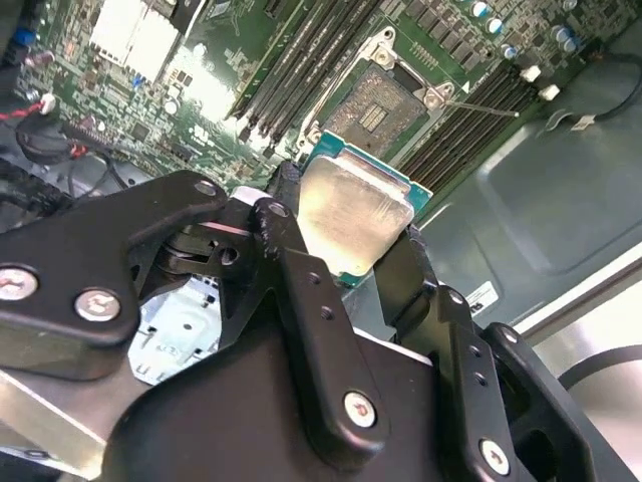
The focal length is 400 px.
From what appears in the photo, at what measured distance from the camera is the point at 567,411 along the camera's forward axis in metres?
0.09

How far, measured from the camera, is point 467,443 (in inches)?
2.61

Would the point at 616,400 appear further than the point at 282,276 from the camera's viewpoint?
Yes

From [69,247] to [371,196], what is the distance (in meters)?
0.10

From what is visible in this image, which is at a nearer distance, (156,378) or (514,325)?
(514,325)

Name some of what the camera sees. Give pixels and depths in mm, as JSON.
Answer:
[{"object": "thin metal lever", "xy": [491, 109], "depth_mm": 281}, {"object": "cpu", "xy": [351, 215], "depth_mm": 142}]

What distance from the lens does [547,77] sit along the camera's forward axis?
25.6cm

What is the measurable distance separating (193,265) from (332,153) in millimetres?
60

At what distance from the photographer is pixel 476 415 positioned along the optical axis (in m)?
0.07

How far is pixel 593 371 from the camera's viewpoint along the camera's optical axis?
0.32 meters

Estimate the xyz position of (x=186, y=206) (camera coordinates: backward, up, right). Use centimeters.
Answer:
(-9.3, 0.8, -3.1)

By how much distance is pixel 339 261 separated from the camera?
0.508 feet

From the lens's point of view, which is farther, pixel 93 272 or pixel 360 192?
pixel 360 192

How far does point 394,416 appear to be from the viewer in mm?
73

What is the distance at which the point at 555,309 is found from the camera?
190mm

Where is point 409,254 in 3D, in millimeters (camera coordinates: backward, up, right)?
(-139, -5, 32)

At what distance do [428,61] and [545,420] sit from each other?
0.776 feet

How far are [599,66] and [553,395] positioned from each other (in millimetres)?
253
